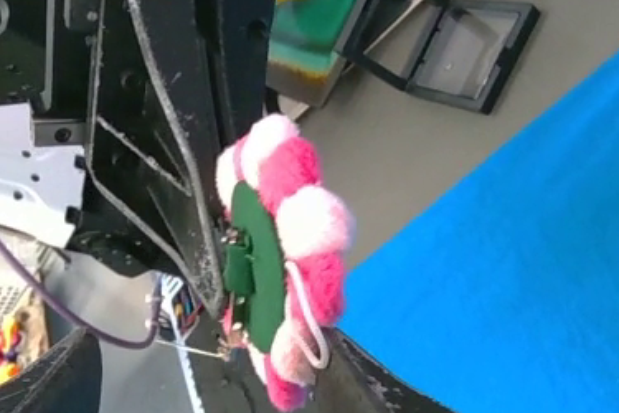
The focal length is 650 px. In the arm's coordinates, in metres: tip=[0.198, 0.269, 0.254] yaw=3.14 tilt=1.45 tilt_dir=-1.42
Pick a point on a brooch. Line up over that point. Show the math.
Brooch: pixel (283, 260)
Spot straight below the gripper: (270, 353)
Error right in the picture ≈ 0.015 m
Error up in the picture ≈ 0.018 m
Picture right, in the arm's axes = (cos(yaw), sin(yaw)) = (cos(3.14), sin(3.14)) = (-1.000, 0.002)
Picture up, in the arm's axes = (-sin(yaw), cos(yaw)) = (-0.002, -1.000)
Move = error right × picture right + error up × picture up = 0.015 × (-1.000, 0.002) + 0.018 × (-0.002, -1.000) = (-0.015, -0.018) m
New position = tip + move = (0.198, 0.269) + (-0.015, -0.018) = (0.183, 0.251) m
Length of the move = √((-0.015)² + (-0.018)²) = 0.023 m
Lined up to begin with (within 0.02 m)? 0.023 ≥ 0.02, so no
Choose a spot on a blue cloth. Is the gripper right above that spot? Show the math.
Blue cloth: pixel (588, 260)
Spot straight below the gripper: (270, 353)
Error right in the picture ≈ 0.003 m
Error up in the picture ≈ 0.097 m
Picture right, in the arm's axes = (cos(yaw), sin(yaw)) = (cos(3.14), sin(3.14)) = (-1.000, 0.002)
Picture up, in the arm's axes = (-sin(yaw), cos(yaw)) = (-0.002, -1.000)
Move = error right × picture right + error up × picture up = 0.003 × (-1.000, 0.002) + 0.097 × (-0.002, -1.000) = (-0.003, -0.097) m
New position = tip + move = (0.198, 0.269) + (-0.003, -0.097) = (0.195, 0.172) m
Length of the move = √((-0.003)² + (-0.097)²) = 0.097 m
Lined up (within 0.02 m)? 0.097 ≥ 0.02, so no
